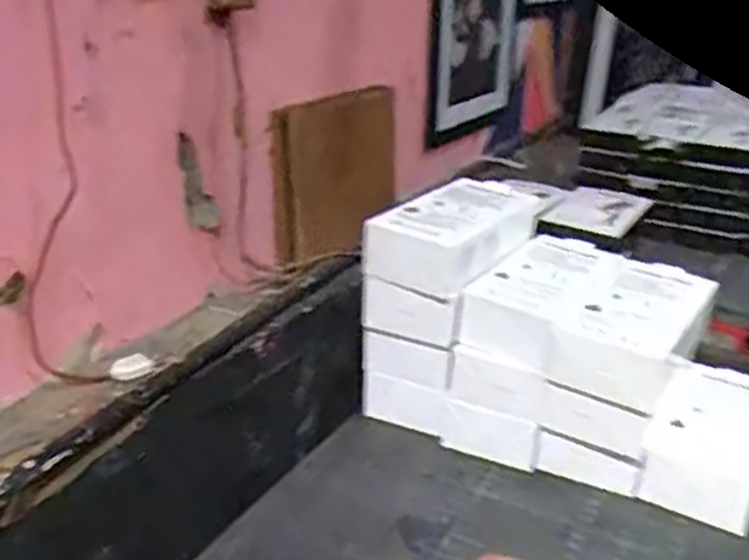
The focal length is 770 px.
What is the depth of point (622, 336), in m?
0.515
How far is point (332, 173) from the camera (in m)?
1.224
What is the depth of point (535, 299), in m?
0.557
